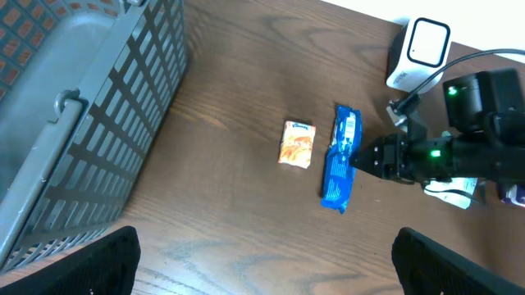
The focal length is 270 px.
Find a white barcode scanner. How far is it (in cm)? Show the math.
Location: (418, 52)
Edge pixels: (390, 47), (445, 62)
Size in the image = √((445 − 390)² + (62 − 47)²) = 57 px
True size ≈ 10.4 cm
Distance from the camera = focal length × true size ÷ size in the image = 270 × 10.4 ÷ 57 = 49.3 cm
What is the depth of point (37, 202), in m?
0.181
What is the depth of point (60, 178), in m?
0.207
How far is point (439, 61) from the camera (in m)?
0.485
